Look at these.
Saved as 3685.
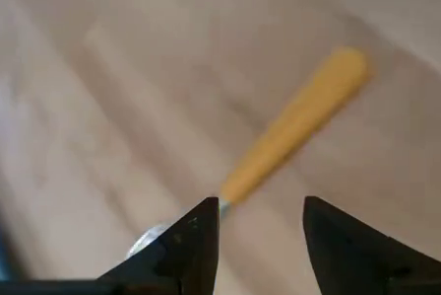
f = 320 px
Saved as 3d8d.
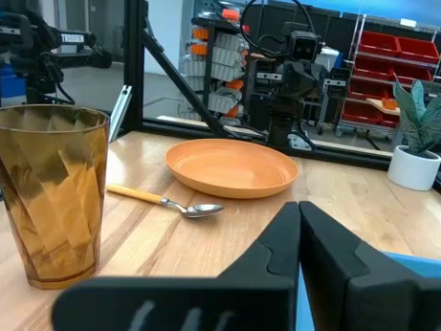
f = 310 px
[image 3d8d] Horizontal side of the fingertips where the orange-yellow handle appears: left
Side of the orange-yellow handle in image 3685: right.
